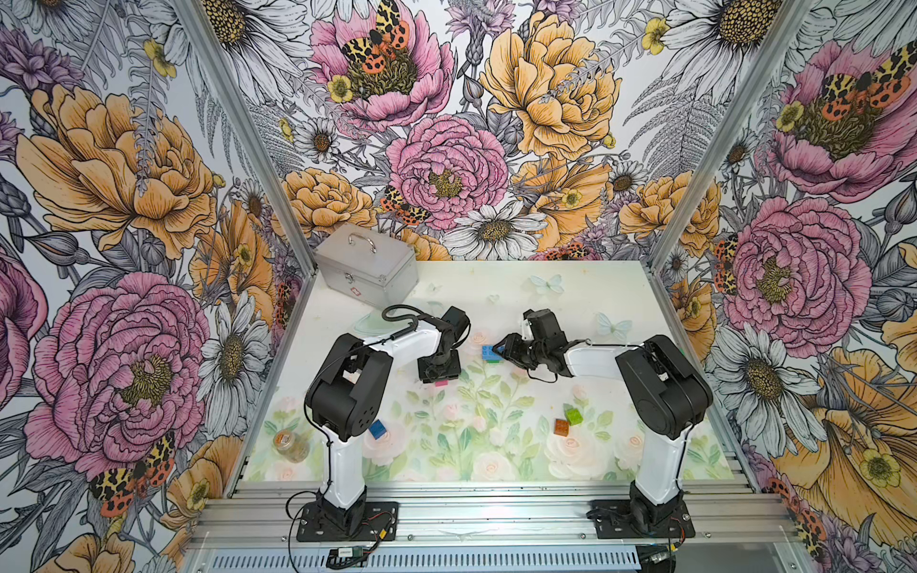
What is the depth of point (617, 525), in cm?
74.7
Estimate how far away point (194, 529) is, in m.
0.747
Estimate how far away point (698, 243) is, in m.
1.055
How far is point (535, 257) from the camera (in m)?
1.271
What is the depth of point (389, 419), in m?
0.895
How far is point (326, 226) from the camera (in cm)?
115.9
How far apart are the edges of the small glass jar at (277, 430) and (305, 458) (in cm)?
9.7
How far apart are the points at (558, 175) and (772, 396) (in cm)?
73.8
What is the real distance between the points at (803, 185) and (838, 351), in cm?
33.0
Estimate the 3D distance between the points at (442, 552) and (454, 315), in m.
0.479
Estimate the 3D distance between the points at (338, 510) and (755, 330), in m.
0.971
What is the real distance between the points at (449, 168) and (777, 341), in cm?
88.4
